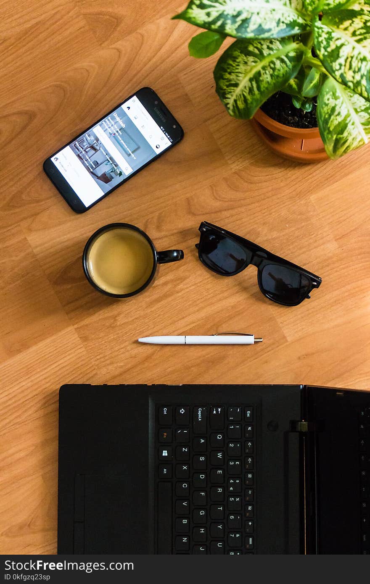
the black sunglasses compared to the spot at pixel column 265, row 84, nearer ... the spot at pixel column 265, row 84
estimated 3D distance, the black smartphone at column 113, row 150 to the laptop keyboard at column 206, row 479 ... 14.8 inches
the white ballpoint pen depth ... 32.1 inches
the spot at pixel column 174, row 412 distance to camera ... 31.1 inches
